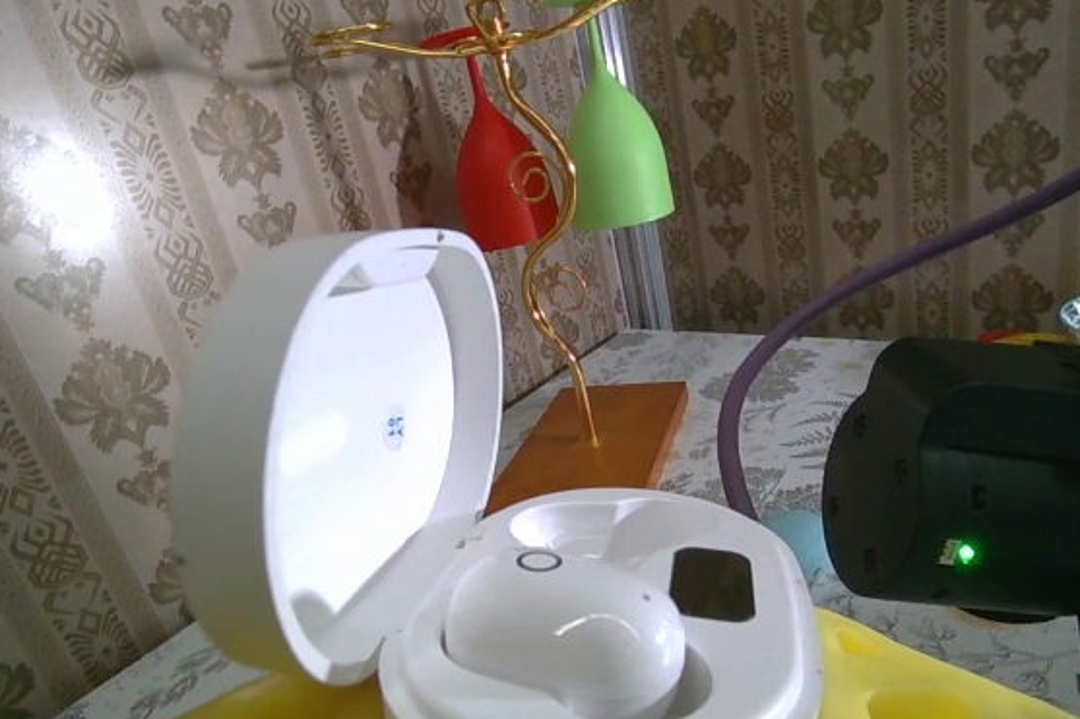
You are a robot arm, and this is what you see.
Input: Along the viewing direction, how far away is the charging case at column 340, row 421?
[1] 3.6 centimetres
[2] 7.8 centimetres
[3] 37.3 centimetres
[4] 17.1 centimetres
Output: [2] 7.8 centimetres
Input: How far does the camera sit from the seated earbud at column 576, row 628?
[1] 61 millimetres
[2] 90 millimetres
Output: [1] 61 millimetres
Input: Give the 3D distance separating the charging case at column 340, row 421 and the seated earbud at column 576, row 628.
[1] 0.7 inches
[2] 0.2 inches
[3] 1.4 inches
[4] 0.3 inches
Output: [3] 1.4 inches
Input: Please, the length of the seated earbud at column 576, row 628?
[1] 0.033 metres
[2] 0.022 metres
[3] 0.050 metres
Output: [2] 0.022 metres
